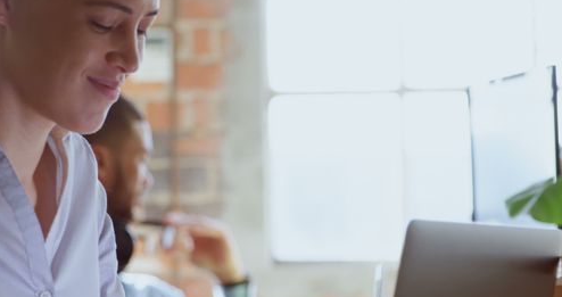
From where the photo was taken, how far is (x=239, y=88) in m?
3.90

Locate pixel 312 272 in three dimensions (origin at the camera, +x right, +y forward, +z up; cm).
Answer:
(9, 391, -34)

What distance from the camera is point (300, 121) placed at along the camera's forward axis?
156 inches

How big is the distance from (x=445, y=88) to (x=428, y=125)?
116mm

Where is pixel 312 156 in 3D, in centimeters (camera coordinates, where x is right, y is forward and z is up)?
(9, 395, -2)

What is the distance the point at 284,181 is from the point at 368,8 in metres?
0.53

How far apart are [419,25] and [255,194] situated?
65 centimetres

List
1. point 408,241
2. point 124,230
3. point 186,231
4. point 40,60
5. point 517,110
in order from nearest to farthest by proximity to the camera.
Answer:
point 408,241 → point 40,60 → point 517,110 → point 124,230 → point 186,231

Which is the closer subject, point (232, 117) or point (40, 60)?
point (40, 60)

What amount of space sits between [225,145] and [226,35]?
30cm

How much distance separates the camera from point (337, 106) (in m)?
3.94

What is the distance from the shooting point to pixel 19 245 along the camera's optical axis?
1513mm

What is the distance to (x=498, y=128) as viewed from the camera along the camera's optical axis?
214 centimetres

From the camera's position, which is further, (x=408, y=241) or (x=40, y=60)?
(x=40, y=60)

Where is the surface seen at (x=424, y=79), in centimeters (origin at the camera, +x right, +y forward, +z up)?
(40, 396, 19)

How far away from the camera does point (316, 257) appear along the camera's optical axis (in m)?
3.94

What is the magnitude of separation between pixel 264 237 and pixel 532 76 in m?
2.01

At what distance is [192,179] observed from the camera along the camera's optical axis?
3865mm

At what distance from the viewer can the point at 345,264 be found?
154 inches

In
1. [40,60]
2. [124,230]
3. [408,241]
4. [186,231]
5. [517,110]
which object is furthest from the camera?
[186,231]

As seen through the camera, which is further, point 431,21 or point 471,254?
point 431,21

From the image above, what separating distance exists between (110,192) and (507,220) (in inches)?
59.8

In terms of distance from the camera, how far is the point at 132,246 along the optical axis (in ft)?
10.1
